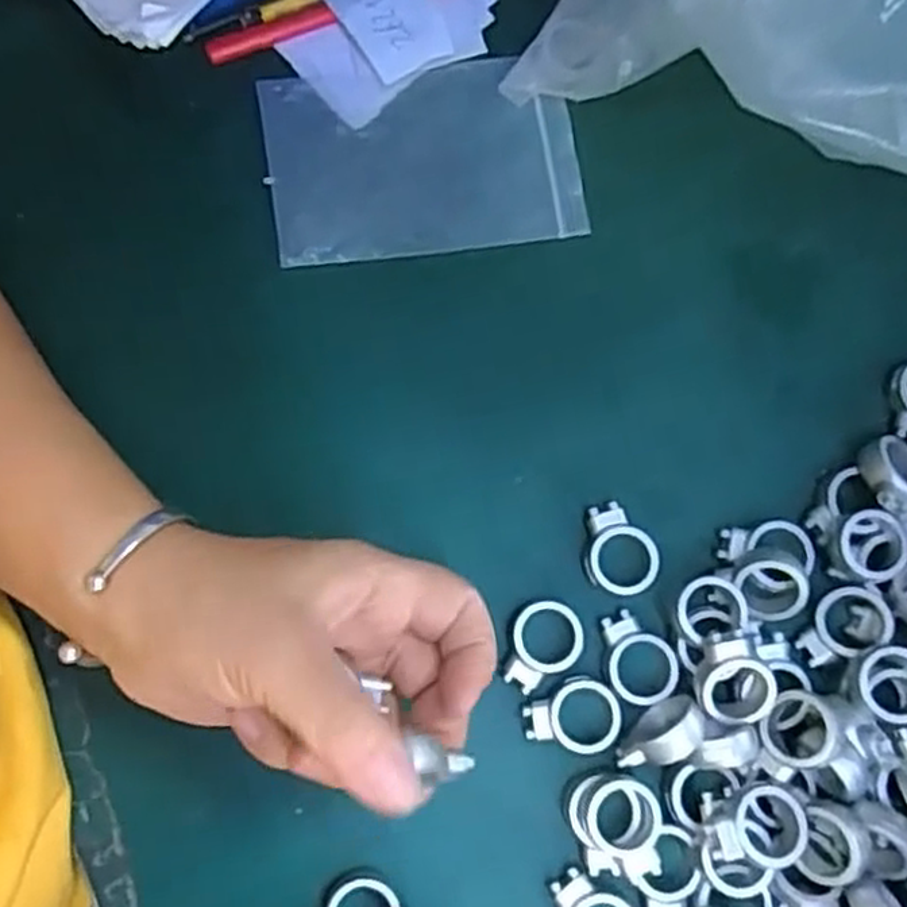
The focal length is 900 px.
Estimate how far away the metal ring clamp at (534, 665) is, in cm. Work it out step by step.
Edge pixels: (531, 602), (531, 693)
Real span ≈ 3.3 cm
Apparent span = 693 - 602 = 91 px
Depth = focal length · real span / apparent span = 900 · 3.3 / 91 = 32.6 cm
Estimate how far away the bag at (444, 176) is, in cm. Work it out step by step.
Edge pixels: (265, 180), (576, 149)
Real span ≈ 12.7 cm
Apparent span = √((576 - 265)² + (180 - 149)²) = 313 px
Depth = focal length · real span / apparent span = 900 · 12.7 / 313 = 36.5 cm
